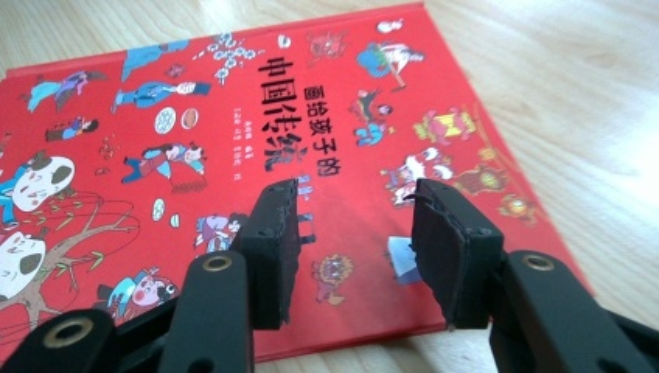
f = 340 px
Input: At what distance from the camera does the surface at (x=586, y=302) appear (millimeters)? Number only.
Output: 55
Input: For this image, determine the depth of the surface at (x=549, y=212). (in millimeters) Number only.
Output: 132
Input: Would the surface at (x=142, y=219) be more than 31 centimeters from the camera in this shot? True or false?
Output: False
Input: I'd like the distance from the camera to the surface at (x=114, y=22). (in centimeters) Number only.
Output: 23.5
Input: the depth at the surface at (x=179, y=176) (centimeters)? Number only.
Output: 14.1
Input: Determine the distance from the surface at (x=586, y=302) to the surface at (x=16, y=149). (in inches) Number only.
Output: 8.6
